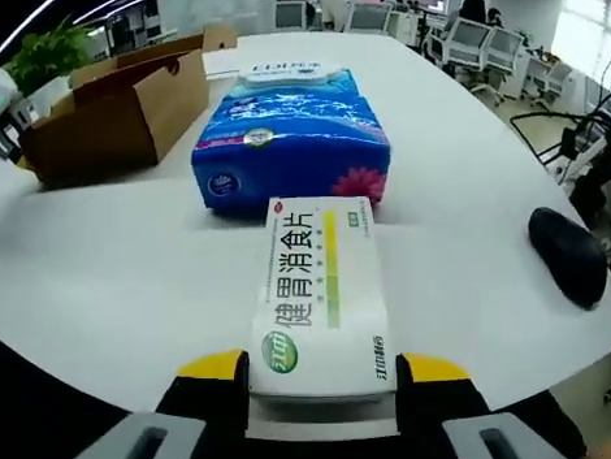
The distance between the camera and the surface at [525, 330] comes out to 13.0 cm.
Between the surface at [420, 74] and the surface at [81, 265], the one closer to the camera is the surface at [81, 265].
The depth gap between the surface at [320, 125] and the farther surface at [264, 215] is 2.9 cm.
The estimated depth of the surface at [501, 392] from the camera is 10.8 cm.
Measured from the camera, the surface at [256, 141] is 16.8 cm away.
